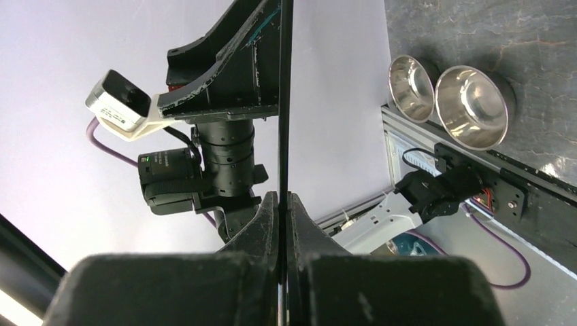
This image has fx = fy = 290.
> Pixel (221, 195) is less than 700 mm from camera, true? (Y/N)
Y
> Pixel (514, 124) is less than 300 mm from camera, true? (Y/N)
N
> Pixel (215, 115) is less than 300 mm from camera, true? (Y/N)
Y
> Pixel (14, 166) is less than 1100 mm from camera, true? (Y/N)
Y
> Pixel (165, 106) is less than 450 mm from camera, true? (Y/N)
Y
